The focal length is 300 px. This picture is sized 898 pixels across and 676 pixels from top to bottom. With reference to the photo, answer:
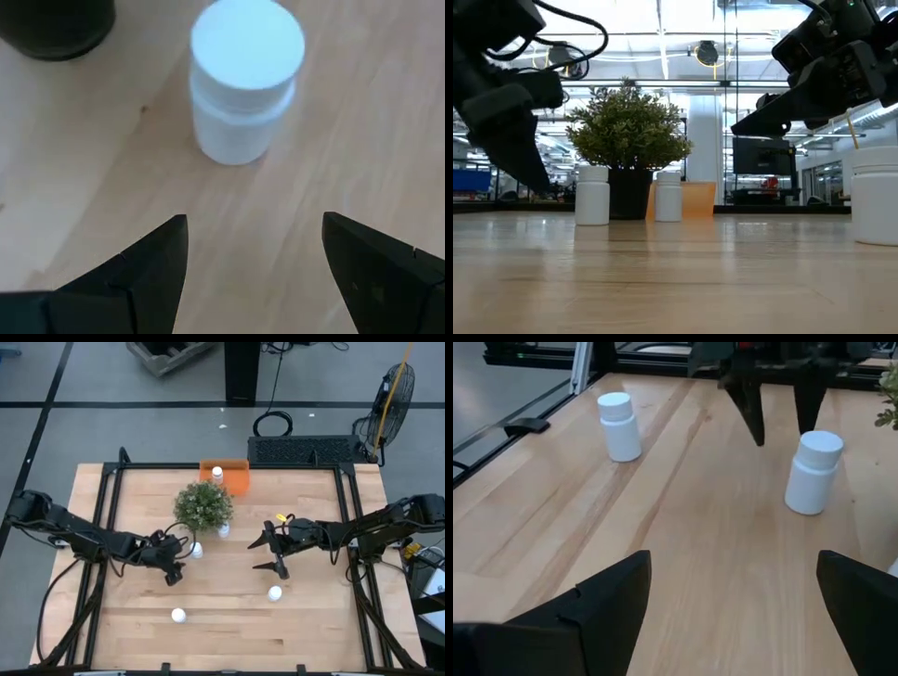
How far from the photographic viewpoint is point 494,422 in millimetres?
488

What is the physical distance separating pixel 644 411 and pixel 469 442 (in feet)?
0.788

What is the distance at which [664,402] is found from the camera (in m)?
0.491

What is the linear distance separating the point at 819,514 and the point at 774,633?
13.3 cm

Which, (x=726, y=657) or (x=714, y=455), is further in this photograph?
(x=714, y=455)

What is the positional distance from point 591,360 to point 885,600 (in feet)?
2.053

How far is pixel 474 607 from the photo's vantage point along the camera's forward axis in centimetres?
23.9

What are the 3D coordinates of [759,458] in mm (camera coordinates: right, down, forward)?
(101, -61, 356)

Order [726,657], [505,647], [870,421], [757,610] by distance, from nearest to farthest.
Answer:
[505,647], [726,657], [757,610], [870,421]

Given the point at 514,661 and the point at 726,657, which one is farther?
the point at 726,657

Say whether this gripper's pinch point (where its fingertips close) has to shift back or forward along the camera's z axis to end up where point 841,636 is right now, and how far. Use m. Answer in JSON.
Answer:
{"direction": "back", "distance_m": 0.021}

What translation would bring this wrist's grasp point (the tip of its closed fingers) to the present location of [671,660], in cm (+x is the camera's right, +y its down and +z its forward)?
(-2.3, 7.9, 8.8)

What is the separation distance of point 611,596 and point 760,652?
15.6cm

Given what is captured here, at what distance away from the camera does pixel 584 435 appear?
1.400ft

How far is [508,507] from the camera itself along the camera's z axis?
324 millimetres

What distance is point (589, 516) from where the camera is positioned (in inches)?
11.98

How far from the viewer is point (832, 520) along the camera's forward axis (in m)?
0.272

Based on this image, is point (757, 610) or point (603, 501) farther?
point (603, 501)

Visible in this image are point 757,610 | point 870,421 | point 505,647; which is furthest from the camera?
point 870,421

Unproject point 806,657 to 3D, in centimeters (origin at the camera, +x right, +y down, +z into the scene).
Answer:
(8.5, 9.6, 18.7)

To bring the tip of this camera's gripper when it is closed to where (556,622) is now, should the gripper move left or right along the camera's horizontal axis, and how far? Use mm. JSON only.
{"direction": "left", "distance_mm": 44}

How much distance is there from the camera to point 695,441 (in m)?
0.395

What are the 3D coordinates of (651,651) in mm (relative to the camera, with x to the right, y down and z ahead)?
(-15, 94, 201)

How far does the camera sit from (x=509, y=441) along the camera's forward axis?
17.01 inches

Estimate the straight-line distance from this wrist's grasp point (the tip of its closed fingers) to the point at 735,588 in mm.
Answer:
132

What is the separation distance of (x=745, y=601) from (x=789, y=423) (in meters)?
0.292
